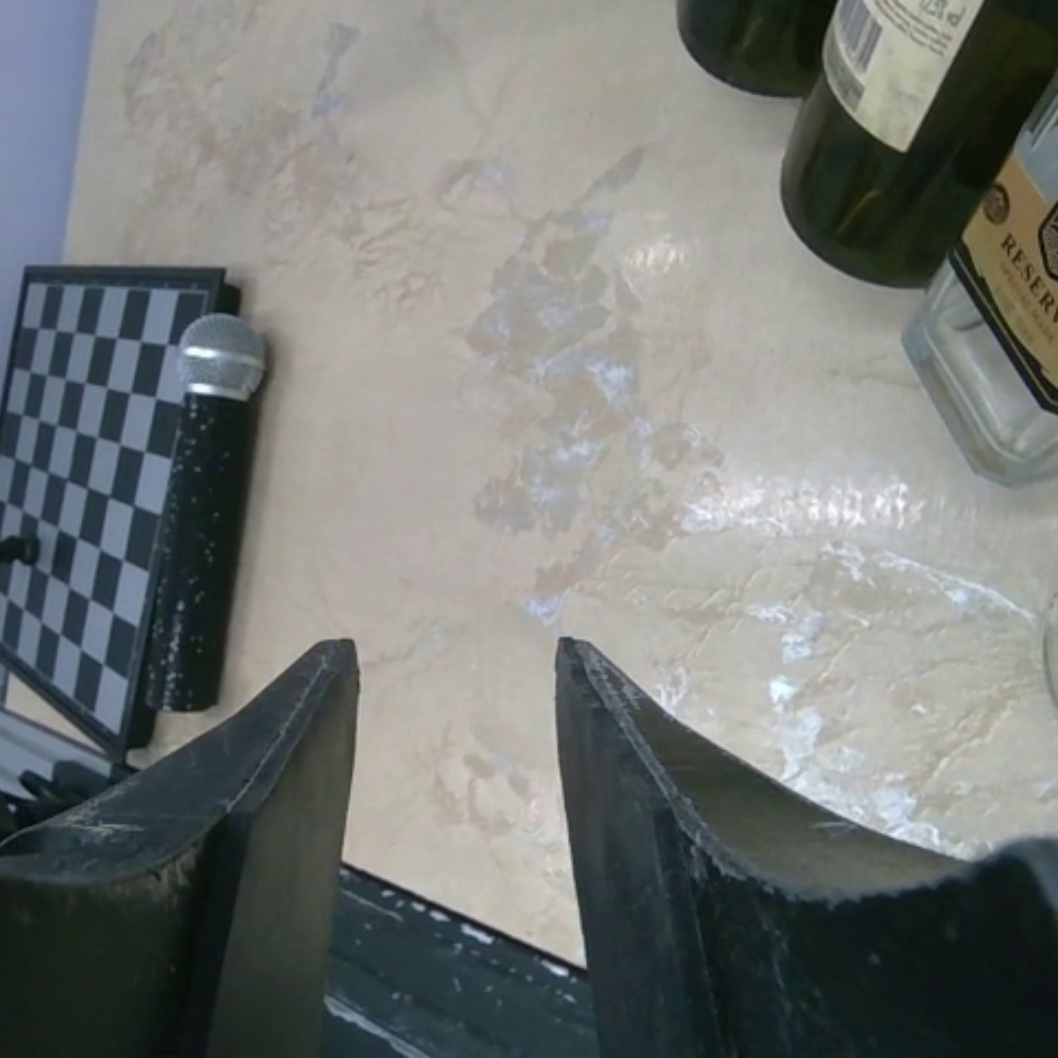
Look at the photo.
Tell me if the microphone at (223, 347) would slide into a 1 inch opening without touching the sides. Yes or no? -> No
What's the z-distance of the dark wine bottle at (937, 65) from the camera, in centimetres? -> 22.3 centimetres
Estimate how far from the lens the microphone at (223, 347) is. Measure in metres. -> 0.540 metres
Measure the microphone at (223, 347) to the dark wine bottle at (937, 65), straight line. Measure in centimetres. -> 40.1 centimetres
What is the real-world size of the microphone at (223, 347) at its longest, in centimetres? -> 22.9 centimetres
